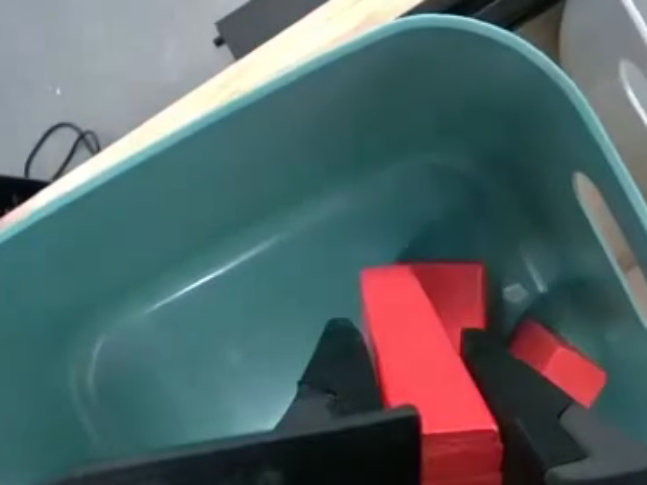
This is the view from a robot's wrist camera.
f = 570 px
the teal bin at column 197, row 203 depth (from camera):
17.7 centimetres
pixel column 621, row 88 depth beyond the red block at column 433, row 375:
6.2 centimetres
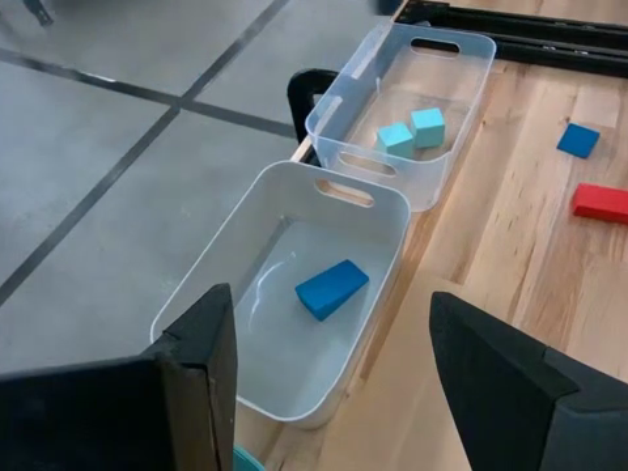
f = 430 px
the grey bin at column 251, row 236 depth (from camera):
38.8 centimetres
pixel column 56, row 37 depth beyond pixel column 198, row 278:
226.6 centimetres
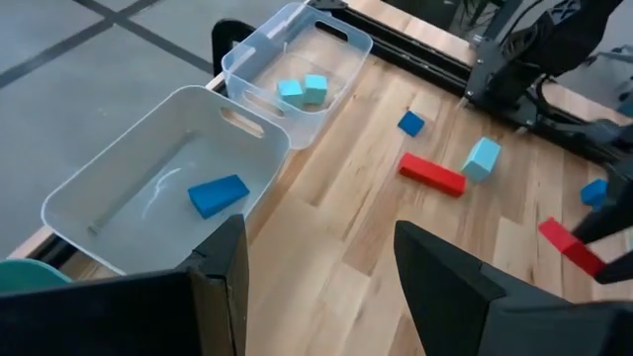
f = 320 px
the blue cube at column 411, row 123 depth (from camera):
48.1 centimetres
